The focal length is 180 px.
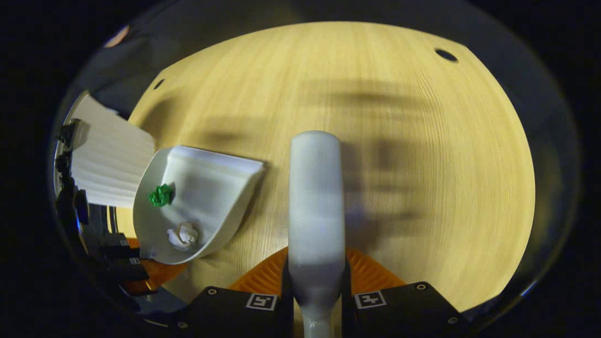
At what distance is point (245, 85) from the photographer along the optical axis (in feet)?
0.849

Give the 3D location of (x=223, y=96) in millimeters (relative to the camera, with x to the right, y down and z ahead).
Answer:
(-134, -144, 263)

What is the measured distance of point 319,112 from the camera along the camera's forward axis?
21.3 centimetres

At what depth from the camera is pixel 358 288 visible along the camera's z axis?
7.5cm

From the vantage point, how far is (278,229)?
18.7 centimetres

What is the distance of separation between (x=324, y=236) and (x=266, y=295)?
0.182ft

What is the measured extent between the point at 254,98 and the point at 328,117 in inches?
4.77

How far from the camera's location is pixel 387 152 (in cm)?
18.2

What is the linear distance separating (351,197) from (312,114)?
125 millimetres

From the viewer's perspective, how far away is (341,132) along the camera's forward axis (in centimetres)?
20.0

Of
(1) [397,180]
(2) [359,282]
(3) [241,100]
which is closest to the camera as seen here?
(2) [359,282]

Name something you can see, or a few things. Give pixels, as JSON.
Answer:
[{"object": "dustpan", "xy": [204, 191]}, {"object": "bin", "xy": [107, 161]}]

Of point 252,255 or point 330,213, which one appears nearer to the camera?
point 330,213

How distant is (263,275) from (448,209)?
0.206m

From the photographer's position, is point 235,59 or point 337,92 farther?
point 235,59

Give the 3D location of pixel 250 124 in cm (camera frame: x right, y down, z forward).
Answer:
(-7.0, -7.0, 23.2)

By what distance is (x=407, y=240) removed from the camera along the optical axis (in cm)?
15.2

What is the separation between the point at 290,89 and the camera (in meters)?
0.233
